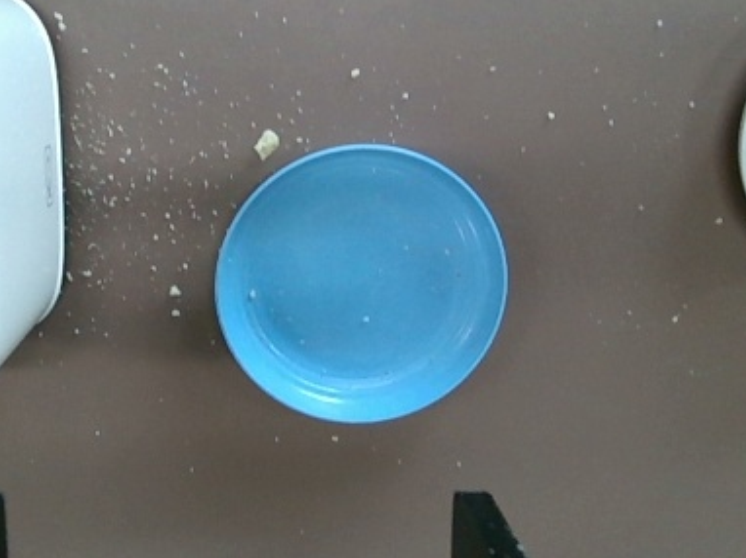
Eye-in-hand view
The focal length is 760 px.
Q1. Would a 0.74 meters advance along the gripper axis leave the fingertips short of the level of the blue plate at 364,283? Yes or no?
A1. No.

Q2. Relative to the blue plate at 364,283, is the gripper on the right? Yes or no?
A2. No.

